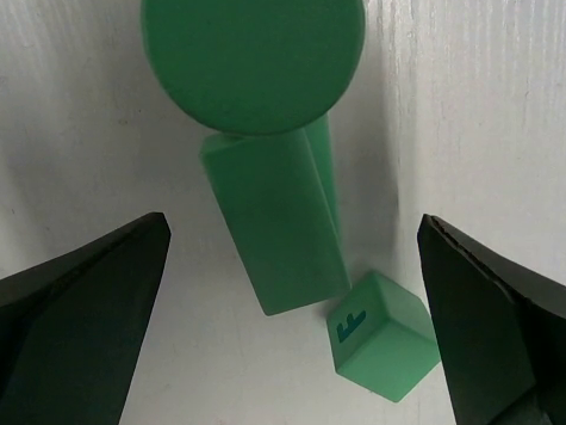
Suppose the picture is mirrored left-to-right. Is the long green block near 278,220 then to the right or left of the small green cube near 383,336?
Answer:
right
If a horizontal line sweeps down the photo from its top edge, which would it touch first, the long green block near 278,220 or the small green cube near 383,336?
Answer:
the long green block
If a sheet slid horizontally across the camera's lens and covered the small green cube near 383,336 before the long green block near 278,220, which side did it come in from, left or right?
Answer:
right
